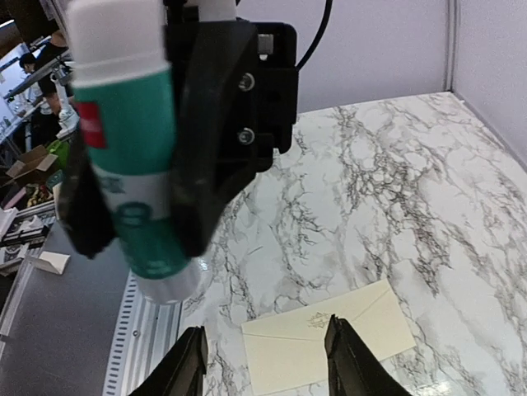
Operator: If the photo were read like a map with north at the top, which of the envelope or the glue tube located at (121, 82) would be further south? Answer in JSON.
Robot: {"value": "the envelope"}
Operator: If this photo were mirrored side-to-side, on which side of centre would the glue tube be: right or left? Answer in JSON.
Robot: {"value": "right"}
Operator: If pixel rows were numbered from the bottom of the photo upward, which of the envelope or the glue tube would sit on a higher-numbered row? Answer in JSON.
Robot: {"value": "the glue tube"}
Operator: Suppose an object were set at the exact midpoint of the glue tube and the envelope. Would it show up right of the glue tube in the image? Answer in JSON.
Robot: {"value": "yes"}
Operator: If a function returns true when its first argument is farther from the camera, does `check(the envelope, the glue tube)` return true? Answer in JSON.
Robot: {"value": "yes"}
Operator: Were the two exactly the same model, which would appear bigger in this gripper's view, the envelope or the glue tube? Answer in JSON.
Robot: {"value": "the glue tube"}
